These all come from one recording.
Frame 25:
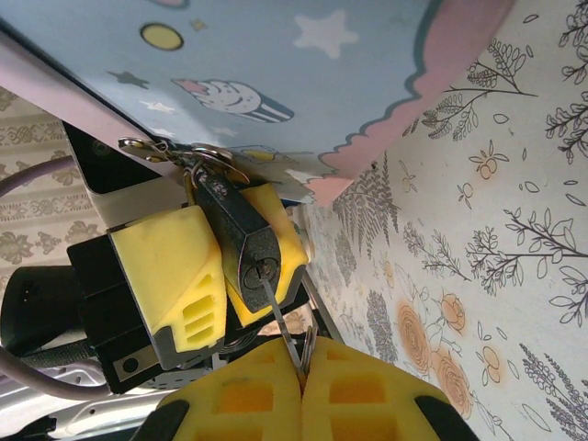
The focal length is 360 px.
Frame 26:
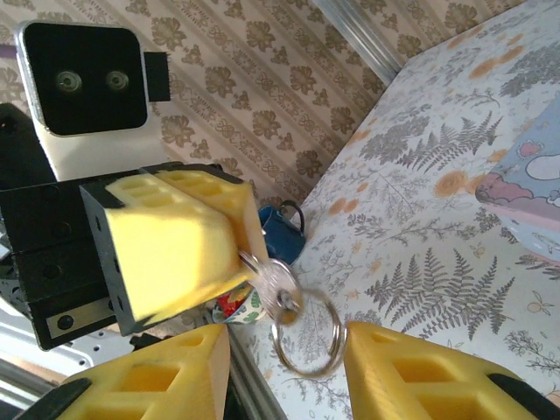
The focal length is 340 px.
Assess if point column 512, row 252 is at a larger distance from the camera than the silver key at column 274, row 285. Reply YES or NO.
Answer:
YES
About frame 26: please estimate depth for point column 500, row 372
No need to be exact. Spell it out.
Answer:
Six centimetres
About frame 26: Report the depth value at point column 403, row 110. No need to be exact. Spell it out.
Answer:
Sixty-four centimetres
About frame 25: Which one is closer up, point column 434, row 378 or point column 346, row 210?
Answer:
Point column 434, row 378
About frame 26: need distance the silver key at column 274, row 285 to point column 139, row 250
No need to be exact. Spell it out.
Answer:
Four centimetres
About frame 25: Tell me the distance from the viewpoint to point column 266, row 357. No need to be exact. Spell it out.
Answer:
Eight centimetres
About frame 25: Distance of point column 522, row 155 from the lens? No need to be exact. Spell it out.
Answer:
Ten centimetres
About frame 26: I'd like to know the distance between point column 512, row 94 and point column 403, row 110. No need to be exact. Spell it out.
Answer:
Twenty-three centimetres
